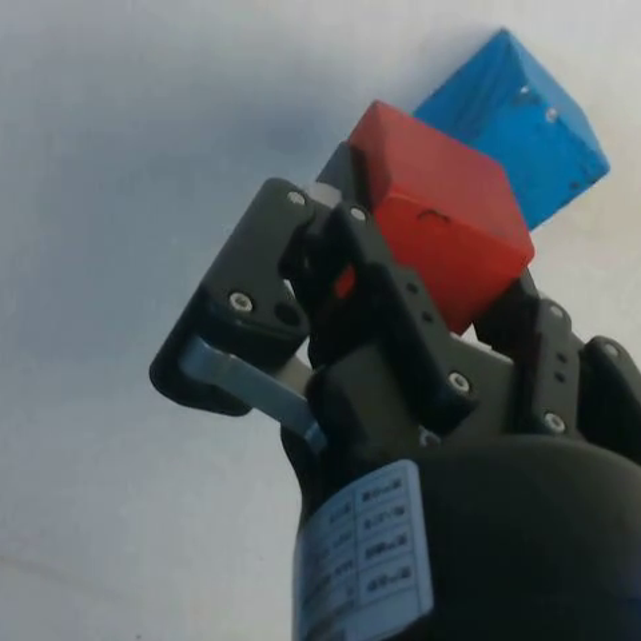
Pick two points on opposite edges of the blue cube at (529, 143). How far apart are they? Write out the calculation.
Real span ≈ 6.7 cm
Edge pixels: (459, 70), (578, 194)
Span in the image = √((578 − 459)² + (194 − 70)²) = 172 px
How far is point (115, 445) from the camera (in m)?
0.475
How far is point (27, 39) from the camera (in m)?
0.314
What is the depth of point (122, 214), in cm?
36.7
